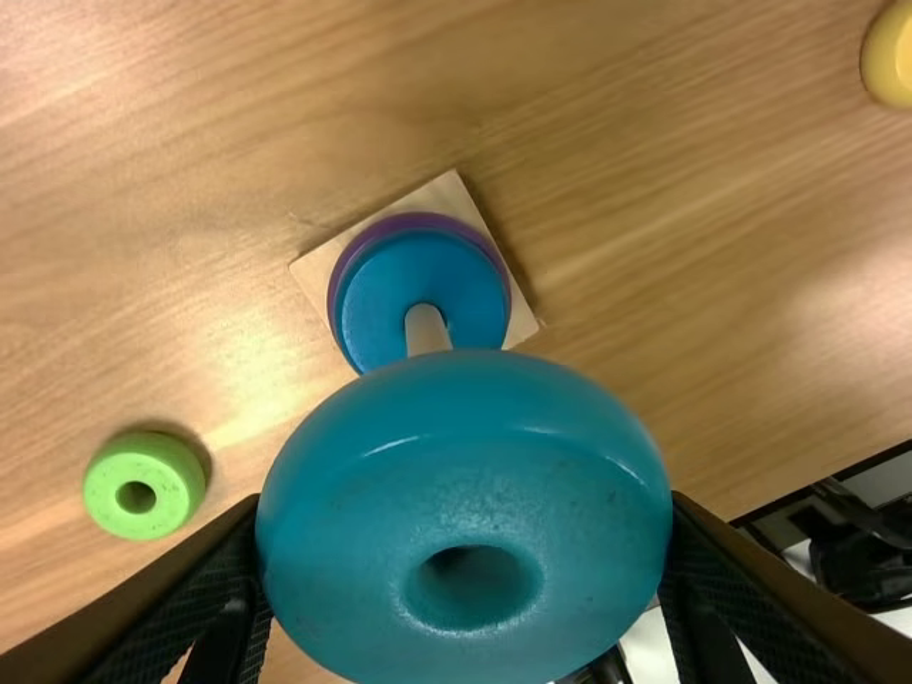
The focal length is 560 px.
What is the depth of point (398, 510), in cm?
7.2
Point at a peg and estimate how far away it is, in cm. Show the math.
Location: (425, 332)
Edges: (404, 332), (445, 325)
Size in the image = sqrt((445 - 404)^2 + (332 - 325)^2) = 42 px
Actual size ≈ 1.4 cm
Distance from the camera = focal length * actual size / size in the image = 560 * 1.4 / 42 = 18.7 cm
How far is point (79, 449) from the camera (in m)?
0.271
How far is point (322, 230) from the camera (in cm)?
25.5
